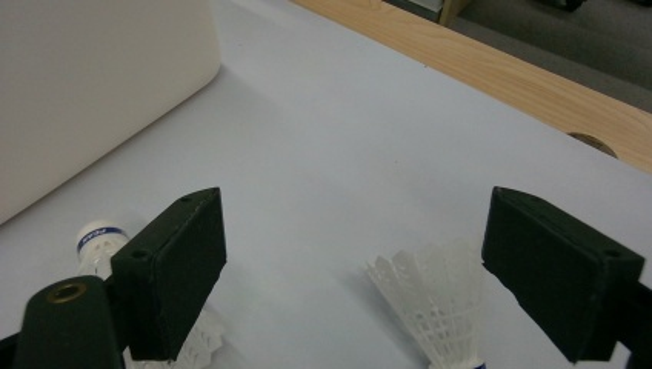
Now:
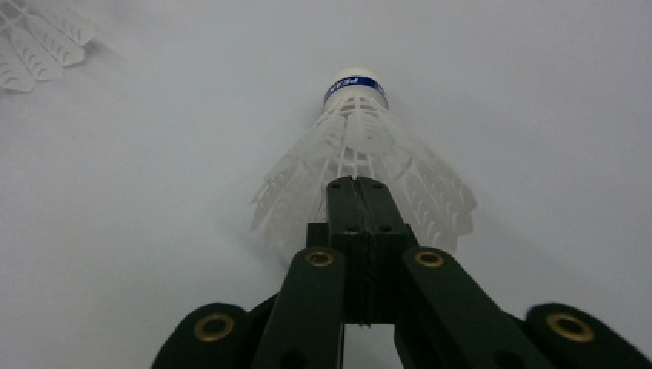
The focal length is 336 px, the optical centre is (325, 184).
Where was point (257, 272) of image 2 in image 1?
out of view
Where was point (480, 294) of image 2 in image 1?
on the gripper
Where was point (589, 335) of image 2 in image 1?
on the gripper
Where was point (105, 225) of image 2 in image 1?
out of view
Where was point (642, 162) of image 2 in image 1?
out of view
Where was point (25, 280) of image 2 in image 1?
out of view
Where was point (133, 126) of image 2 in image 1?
out of view
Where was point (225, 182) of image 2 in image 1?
out of view
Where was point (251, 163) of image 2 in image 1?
out of view
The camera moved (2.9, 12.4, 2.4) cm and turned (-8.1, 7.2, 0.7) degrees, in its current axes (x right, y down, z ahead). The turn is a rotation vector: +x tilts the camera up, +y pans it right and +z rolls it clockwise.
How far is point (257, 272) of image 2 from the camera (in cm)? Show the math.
Same point in image 1: out of view, so can't triangulate
Estimated depth ≈ 11.9 cm
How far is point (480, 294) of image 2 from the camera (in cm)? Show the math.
Same point in image 1: it moves with the camera, so can't triangulate
Estimated depth ≈ 5.9 cm
